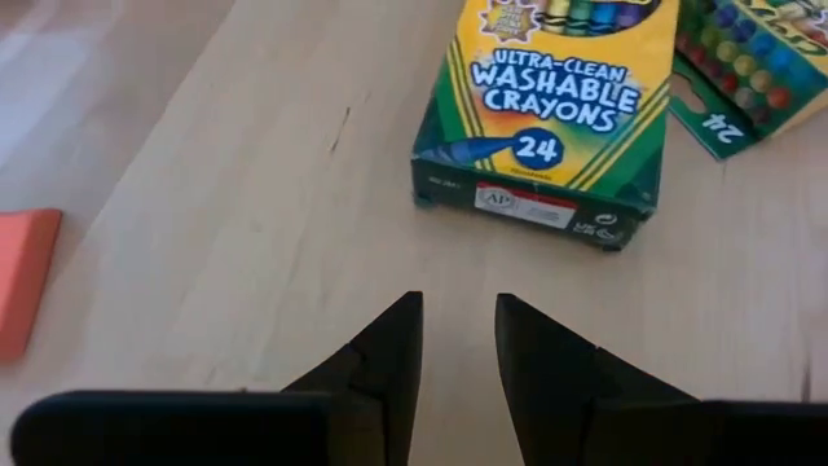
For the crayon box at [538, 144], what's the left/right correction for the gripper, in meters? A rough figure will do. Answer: Right: 0.03 meters
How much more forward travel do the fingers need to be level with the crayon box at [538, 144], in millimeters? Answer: Roughly 32 millimeters
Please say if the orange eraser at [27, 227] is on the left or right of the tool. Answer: Left
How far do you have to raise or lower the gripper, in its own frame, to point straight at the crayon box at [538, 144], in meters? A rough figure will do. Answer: Up: 0.04 meters
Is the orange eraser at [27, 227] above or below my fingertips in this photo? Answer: Above
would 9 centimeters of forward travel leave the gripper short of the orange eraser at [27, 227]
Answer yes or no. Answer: No
